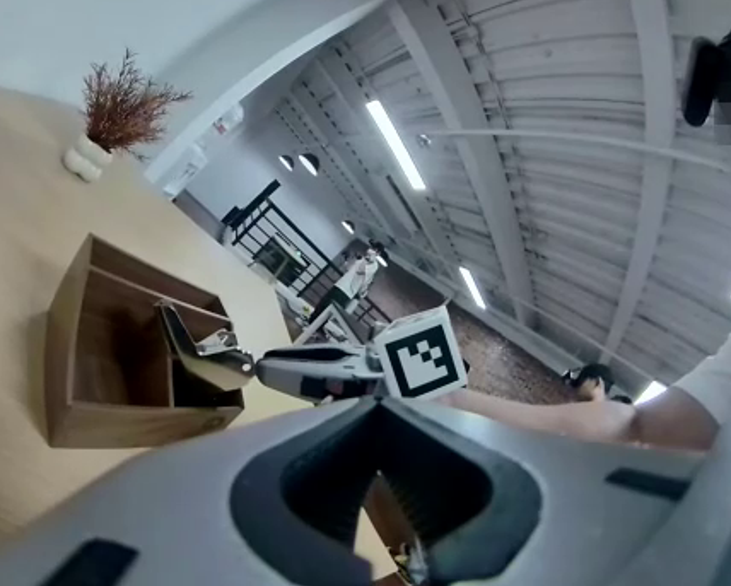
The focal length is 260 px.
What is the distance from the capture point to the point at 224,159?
12.550 feet

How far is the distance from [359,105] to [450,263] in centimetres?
284.6

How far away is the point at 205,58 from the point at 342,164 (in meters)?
3.502

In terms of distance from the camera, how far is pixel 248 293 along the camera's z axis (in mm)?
789

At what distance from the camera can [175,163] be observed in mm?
1412

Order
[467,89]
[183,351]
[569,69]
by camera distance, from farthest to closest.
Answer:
[467,89]
[569,69]
[183,351]

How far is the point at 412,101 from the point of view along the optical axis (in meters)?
2.444

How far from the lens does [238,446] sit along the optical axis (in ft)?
0.224

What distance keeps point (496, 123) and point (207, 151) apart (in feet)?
8.212

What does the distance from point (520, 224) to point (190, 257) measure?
327.8 centimetres

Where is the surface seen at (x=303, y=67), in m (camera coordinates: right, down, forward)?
(-0.947, -3.191, 2.874)

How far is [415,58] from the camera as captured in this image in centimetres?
154.8

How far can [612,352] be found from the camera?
2551 mm

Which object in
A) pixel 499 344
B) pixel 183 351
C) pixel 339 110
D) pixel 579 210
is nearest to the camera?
pixel 183 351

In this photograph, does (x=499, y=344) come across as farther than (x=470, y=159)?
Yes

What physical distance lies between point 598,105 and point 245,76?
2.163 meters

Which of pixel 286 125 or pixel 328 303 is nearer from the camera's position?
pixel 328 303

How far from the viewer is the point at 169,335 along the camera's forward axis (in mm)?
217

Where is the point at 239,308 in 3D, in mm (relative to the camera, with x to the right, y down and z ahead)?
(-331, 44, 651)

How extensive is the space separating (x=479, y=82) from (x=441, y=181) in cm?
166.1

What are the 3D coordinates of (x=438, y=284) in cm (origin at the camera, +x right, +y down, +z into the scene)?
(127.3, -14.2, 441.3)

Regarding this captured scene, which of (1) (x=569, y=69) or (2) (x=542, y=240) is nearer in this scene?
(1) (x=569, y=69)

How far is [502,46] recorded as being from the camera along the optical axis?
1.236 meters
